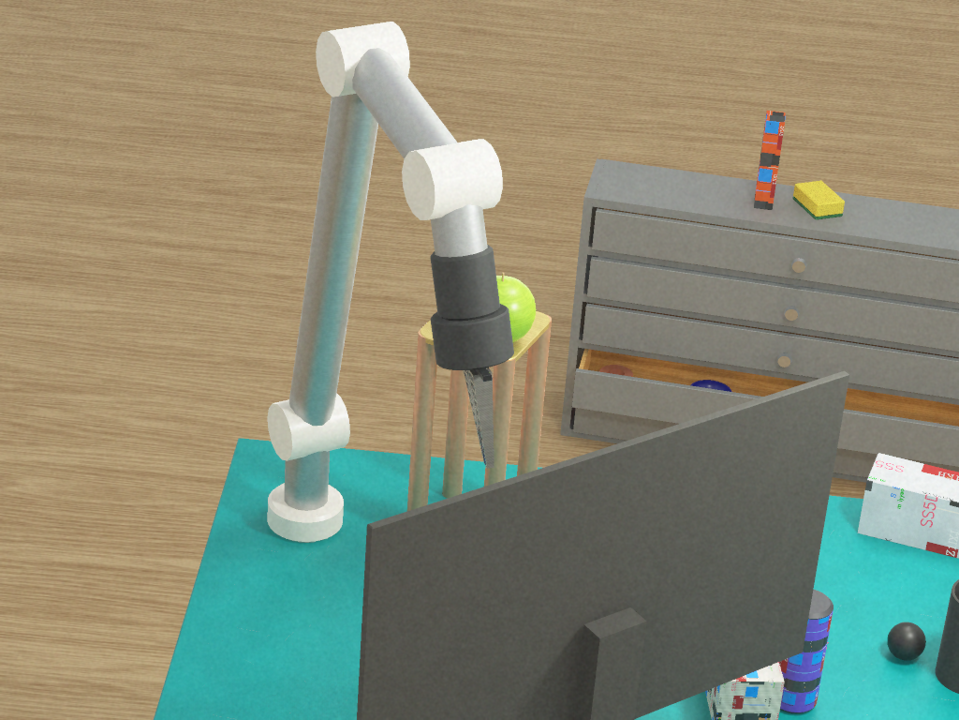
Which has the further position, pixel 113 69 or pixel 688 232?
pixel 113 69

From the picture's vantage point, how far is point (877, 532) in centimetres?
289.7

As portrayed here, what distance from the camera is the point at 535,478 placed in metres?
2.114

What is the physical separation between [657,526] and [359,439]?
2451mm

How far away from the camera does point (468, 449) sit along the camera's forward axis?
15.272ft

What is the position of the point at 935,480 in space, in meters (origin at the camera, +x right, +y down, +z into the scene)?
(0.545, 0.144, 2.878)

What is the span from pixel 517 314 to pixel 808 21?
4203mm

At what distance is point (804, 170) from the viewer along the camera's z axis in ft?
19.155

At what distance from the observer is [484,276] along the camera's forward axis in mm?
2313

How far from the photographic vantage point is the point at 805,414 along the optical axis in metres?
2.292

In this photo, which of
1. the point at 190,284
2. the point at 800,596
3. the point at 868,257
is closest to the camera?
the point at 800,596

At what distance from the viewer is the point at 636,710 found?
7.723 ft

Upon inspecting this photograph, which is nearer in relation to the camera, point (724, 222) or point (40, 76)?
point (724, 222)

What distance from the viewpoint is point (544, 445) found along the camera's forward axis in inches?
184.45

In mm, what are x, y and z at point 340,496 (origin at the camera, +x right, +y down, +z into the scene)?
(-164, 161, 2840)

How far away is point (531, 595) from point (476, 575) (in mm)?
79

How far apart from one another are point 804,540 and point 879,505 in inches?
20.42
